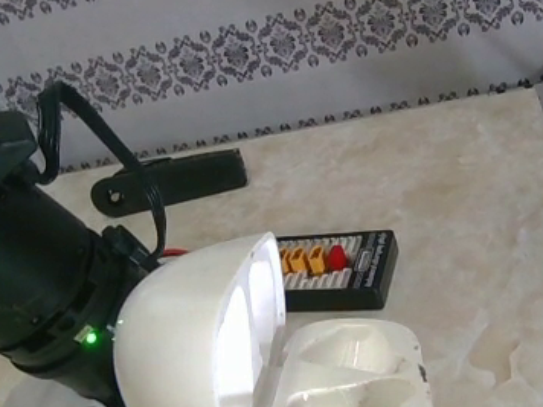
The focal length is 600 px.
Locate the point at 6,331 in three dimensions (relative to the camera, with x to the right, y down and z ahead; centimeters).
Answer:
(-8.9, 4.4, 21.3)

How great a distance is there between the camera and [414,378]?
7.6cm

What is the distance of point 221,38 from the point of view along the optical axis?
29.01 inches

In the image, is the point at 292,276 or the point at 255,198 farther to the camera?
the point at 255,198

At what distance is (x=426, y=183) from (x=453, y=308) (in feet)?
0.52

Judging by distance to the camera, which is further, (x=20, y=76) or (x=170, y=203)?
(x=20, y=76)

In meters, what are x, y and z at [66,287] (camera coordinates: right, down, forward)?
(-0.071, 0.030, 0.219)

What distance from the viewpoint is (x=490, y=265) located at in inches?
15.53

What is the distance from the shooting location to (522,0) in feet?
2.07

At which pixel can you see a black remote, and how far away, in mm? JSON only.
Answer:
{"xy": [336, 270], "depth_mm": 420}

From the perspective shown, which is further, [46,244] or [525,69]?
[525,69]

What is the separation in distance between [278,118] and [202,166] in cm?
19.9

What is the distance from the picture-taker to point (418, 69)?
2.295 ft

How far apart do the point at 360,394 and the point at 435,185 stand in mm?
445

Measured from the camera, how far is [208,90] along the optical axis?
779 millimetres

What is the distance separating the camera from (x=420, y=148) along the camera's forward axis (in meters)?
0.56

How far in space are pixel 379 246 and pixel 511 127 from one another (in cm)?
21.4

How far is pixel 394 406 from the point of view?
7.3 cm
